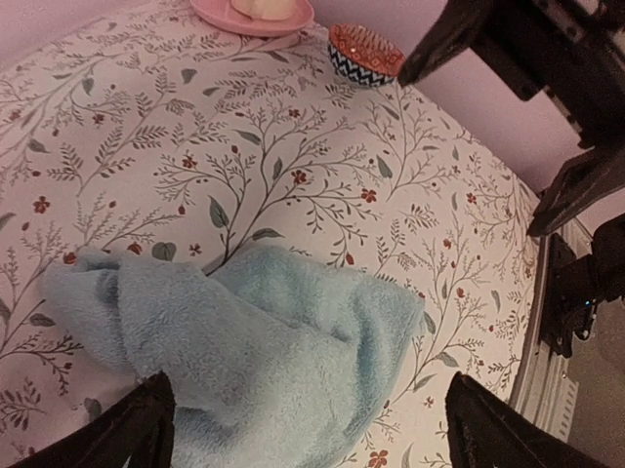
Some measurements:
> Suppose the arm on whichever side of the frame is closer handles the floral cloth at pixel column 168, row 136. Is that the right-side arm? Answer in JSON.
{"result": "no"}
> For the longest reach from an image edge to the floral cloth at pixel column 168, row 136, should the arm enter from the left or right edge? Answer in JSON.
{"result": "right"}
